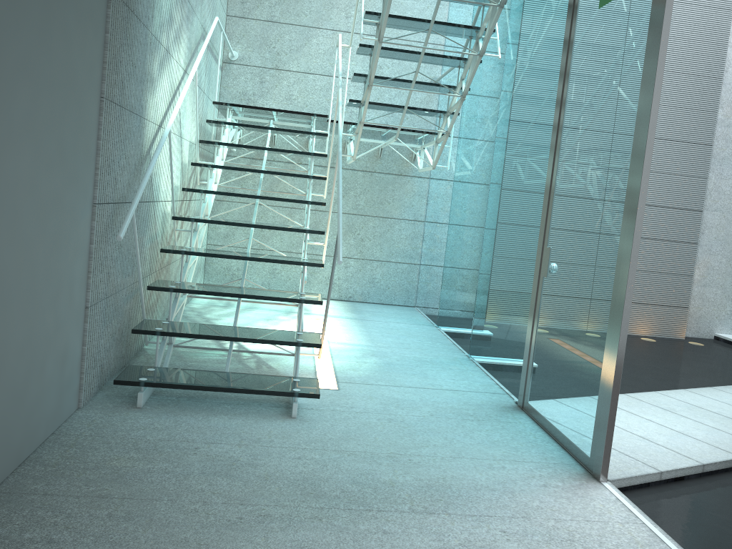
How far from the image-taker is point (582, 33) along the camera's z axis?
2836mm

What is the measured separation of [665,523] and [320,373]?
1763mm

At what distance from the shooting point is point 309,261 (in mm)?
3322

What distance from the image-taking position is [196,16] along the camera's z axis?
13.6ft

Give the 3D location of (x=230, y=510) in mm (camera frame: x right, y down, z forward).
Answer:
(-390, 743, 1824)

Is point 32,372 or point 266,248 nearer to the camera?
point 32,372

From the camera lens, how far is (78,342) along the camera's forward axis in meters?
2.42

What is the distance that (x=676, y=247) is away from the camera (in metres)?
6.01

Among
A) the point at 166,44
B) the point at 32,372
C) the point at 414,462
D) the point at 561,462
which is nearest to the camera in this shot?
the point at 32,372

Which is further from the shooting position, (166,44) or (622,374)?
(622,374)

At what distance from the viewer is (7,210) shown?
1718mm

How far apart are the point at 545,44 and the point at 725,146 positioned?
3876 mm

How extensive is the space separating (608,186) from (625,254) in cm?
32

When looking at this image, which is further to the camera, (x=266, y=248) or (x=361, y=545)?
(x=266, y=248)

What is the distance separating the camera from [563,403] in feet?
8.77

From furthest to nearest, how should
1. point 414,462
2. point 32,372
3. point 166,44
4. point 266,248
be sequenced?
point 266,248
point 166,44
point 414,462
point 32,372

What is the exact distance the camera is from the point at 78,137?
86.9 inches

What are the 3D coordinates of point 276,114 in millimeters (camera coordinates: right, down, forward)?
(-667, -1031, 4714)

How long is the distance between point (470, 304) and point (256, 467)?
233cm

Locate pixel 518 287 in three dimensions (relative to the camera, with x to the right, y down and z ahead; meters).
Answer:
(0.80, 0.19, 3.34)

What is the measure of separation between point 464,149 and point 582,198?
2.11m

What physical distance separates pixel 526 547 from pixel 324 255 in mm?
2248

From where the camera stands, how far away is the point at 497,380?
3523 millimetres
